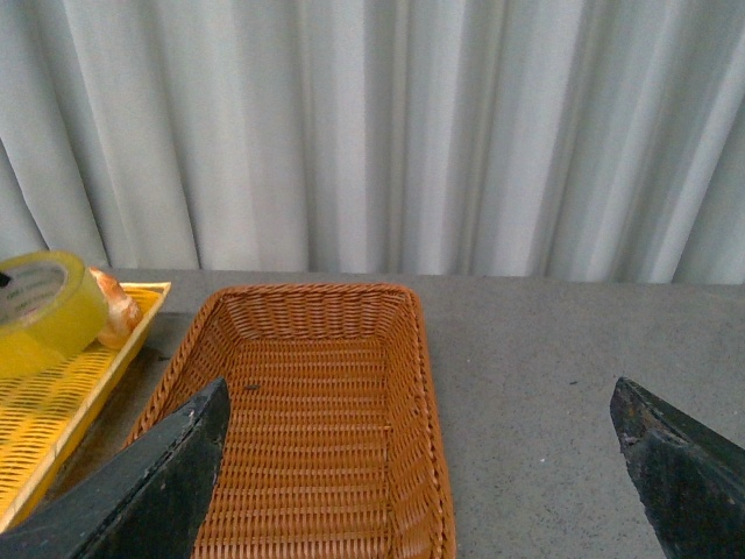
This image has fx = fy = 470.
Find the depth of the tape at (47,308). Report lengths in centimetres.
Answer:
39.0 cm
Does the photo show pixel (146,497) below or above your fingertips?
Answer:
below
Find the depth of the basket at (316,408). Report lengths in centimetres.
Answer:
46.5 cm
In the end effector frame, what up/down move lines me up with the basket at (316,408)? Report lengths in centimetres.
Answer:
down: 27.0 cm
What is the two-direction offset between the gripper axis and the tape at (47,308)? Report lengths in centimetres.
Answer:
left: 28.5 cm, down: 14.2 cm
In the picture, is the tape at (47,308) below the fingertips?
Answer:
no
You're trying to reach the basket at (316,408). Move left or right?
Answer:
left
